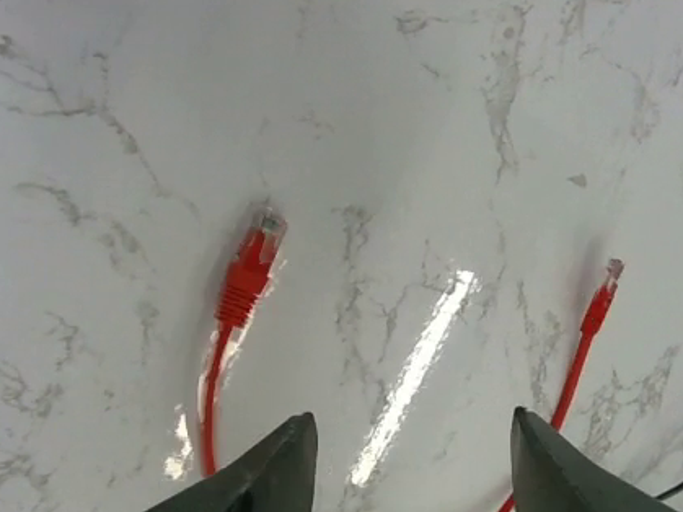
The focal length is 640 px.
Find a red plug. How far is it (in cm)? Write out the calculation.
Pixel: (248, 274)
Edge pixels: (230, 326), (271, 207)
Apparent size = √((271 - 230)² + (326 - 207)²) = 126 px
Real size ≈ 4.6 cm
Distance = focal length × real size / apparent size = 640 × 4.6 / 126 = 23.4 cm
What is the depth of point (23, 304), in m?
0.209
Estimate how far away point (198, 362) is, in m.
0.248
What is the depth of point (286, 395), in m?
0.274
